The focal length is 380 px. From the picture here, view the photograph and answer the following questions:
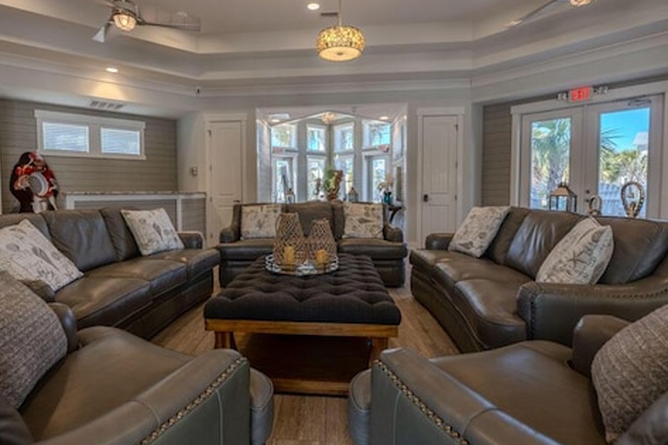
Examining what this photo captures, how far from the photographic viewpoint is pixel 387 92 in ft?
20.3

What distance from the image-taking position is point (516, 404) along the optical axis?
45.4 inches

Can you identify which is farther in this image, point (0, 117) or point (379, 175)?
point (379, 175)

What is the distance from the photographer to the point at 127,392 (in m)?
1.09

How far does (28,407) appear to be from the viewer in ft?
3.31

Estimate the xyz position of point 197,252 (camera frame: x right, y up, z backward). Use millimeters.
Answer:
(-1294, -274, -3490)

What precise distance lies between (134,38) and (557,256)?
512cm

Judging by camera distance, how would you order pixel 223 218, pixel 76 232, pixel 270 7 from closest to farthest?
pixel 76 232, pixel 270 7, pixel 223 218

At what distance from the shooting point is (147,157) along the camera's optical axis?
6.48m

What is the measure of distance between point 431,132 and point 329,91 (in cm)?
175

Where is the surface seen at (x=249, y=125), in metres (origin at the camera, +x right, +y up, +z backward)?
(-1.44, 1.64, -6.25)

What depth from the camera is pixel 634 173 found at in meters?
5.30

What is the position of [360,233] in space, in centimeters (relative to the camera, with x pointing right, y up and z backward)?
(29, -12, -454)

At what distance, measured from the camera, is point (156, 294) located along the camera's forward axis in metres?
2.62

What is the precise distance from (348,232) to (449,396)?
367cm

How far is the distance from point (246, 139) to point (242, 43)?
5.12 ft

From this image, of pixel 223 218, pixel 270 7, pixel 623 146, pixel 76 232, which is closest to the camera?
pixel 76 232

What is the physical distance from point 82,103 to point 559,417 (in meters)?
6.57

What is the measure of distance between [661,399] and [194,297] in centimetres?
318

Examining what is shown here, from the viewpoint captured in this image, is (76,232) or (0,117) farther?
(0,117)

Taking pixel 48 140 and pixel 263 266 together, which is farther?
pixel 48 140

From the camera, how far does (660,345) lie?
984 mm

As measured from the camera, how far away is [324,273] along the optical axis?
269cm
